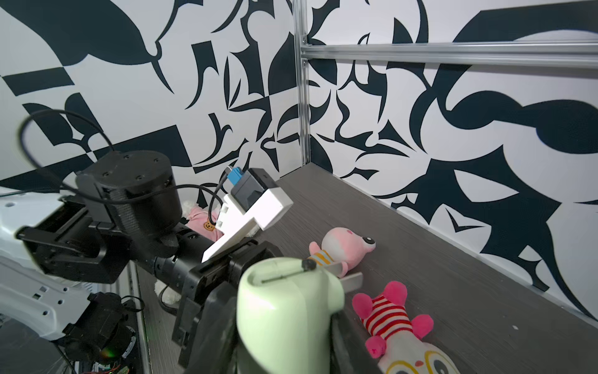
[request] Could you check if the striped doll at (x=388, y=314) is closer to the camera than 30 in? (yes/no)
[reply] Yes.
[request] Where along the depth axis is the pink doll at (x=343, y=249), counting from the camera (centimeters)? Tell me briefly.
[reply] The camera sees the pink doll at (x=343, y=249) at a depth of 46.5 cm.
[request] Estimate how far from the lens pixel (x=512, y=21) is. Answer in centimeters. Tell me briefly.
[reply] Pixel (x=512, y=21) appears at a camera distance of 34.1 cm.
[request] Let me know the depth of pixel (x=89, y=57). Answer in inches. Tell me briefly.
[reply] The camera sees pixel (x=89, y=57) at a depth of 17.8 in.
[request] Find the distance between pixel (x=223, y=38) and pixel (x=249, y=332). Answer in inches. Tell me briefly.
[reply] The actual distance between pixel (x=223, y=38) and pixel (x=249, y=332) is close to 27.4 in.
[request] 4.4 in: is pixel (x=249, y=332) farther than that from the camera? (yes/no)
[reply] No.
